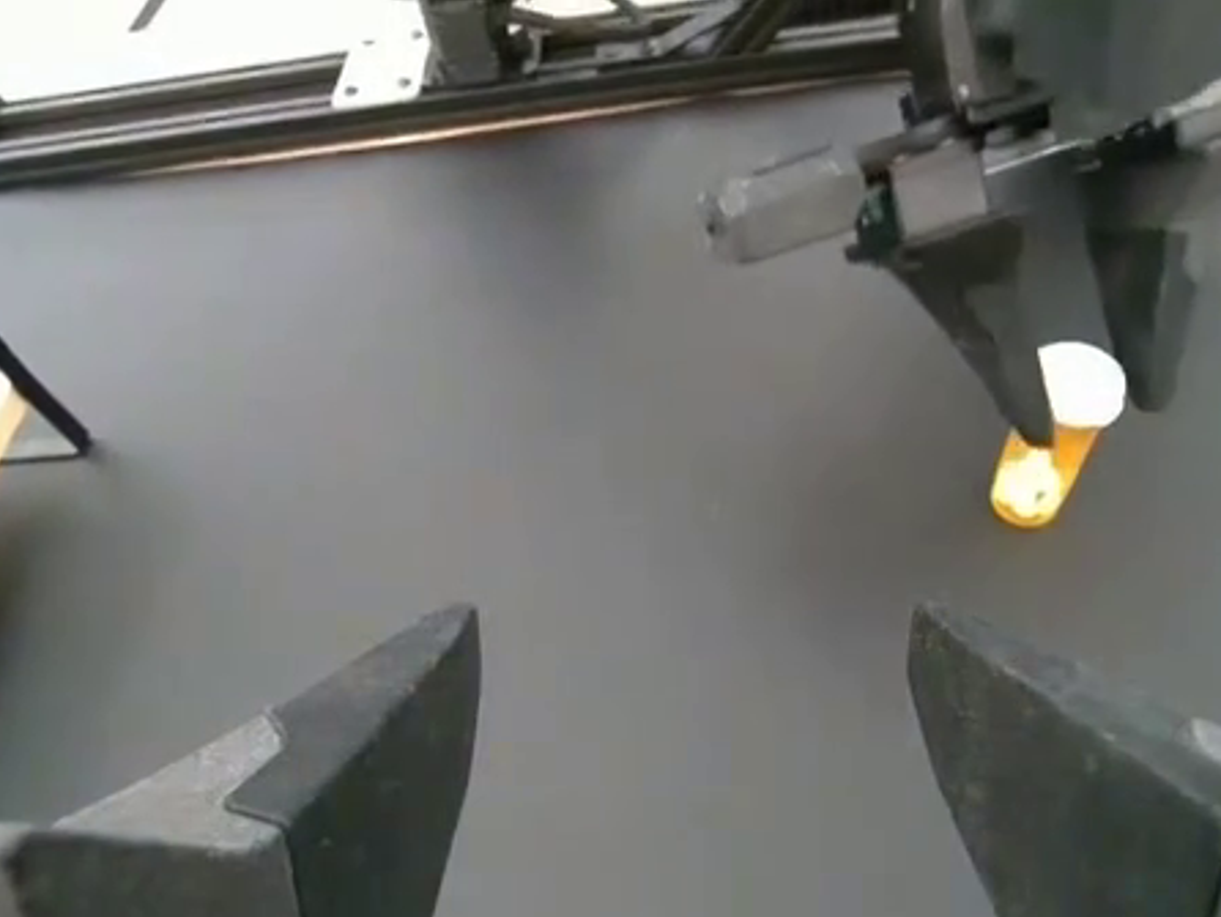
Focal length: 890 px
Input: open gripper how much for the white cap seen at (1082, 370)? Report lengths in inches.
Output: 0.8 in
